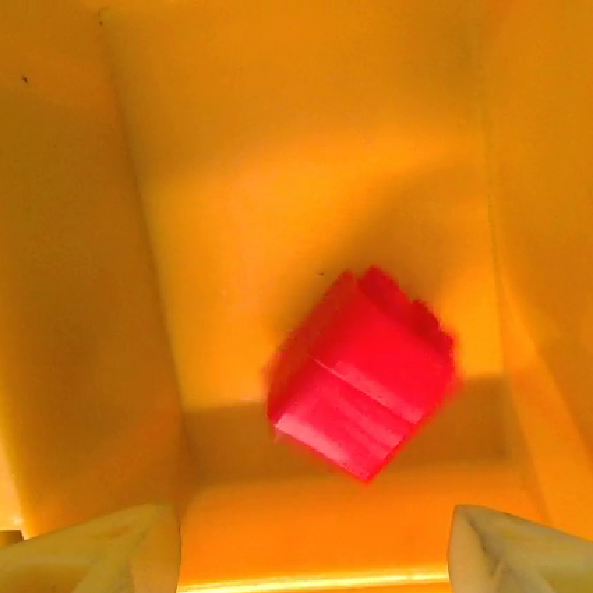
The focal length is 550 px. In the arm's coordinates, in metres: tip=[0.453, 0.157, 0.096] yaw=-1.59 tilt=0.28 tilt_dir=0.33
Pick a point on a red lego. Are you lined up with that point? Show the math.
Red lego: pixel (363, 370)
Where the gripper would land: (330, 445)
Offset right in the picture ≈ 0.008 m
Offset up in the picture ≈ 0.019 m
Picture right, in the arm's axes = (cos(yaw), sin(yaw)) = (cos(-1.59), sin(-1.59)) = (-0.019, -1.000)
Picture up, in the arm's axes = (-sin(yaw), cos(yaw)) = (1.000, -0.019)
Move = offset right × picture right + offset up × picture up = 0.008 × (-0.019, -1.000) + 0.019 × (1.000, -0.019) = (0.019, -0.008) m
Goal = tip + move = (0.453, 0.157) + (0.019, -0.008) = (0.472, 0.149) m
Length of the move = √(0.019² + (-0.008)²) = 0.021 m
Lined up (within 0.02 m)? 0.021 ≥ 0.02, so no
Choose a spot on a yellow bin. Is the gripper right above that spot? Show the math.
Yellow bin: pixel (134, 184)
Where the gripper would land: (330, 445)
Offset right in the picture ≈ -0.057 m
Offset up in the picture ≈ 0.063 m
Picture right, in the arm's axes = (cos(yaw), sin(yaw)) = (cos(-1.59), sin(-1.59)) = (-0.019, -1.000)
Picture up, in the arm's axes = (-sin(yaw), cos(yaw)) = (1.000, -0.019)
Move = offset right × picture right + offset up × picture up = -0.057 × (-0.019, -1.000) + 0.063 × (1.000, -0.019) = (0.064, 0.056) m
Goal = tip + move = (0.453, 0.157) + (0.064, 0.056) = (0.517, 0.213) m
Length of the move = √(0.064² + 0.056²) = 0.085 m
Lined up (within 0.02 m)? 0.085 ≥ 0.02, so no
